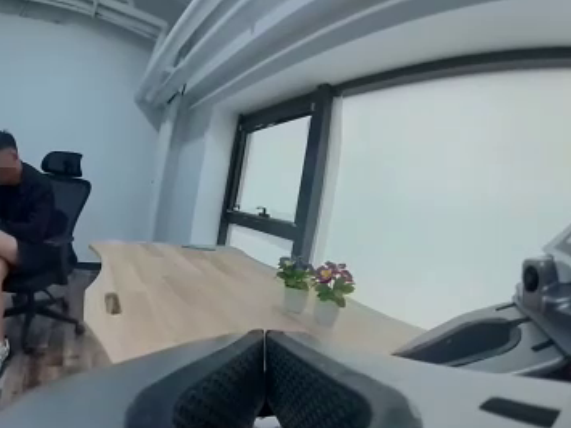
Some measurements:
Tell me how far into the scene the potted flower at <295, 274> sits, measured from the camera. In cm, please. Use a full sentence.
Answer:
The range from the camera to the potted flower at <295, 274> is 59.6 centimetres.
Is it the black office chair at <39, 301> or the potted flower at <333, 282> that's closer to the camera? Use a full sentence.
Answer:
Of the black office chair at <39, 301> and the potted flower at <333, 282>, the lower depth value goes to the potted flower.
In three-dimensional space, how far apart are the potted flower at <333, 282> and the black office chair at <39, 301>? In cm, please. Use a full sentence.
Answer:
The potted flower at <333, 282> and the black office chair at <39, 301> sit about 181.6 centimetres from each other.
